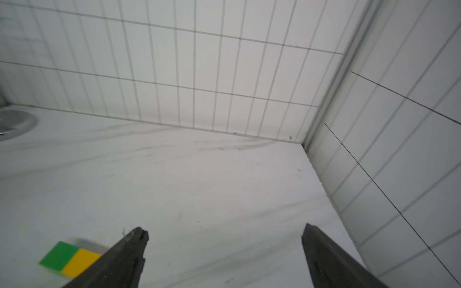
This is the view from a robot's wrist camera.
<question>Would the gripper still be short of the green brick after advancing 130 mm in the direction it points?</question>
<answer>no</answer>
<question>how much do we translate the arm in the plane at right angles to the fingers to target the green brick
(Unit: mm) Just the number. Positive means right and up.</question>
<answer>[-251, -163]</answer>
